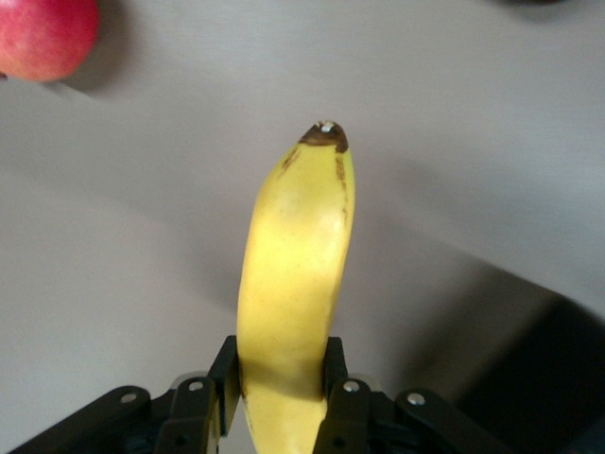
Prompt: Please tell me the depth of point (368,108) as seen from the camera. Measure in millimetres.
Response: The camera is 247 mm from point (368,108).

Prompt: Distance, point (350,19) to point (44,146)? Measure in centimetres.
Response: roughly 24.4 cm

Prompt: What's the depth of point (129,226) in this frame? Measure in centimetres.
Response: Point (129,226) sits about 29.5 cm away.

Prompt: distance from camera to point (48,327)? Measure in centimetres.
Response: 34.1 cm, roughly.

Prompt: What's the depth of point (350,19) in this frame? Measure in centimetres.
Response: Roughly 22.9 cm.

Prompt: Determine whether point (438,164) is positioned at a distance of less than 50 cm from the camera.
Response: Yes.

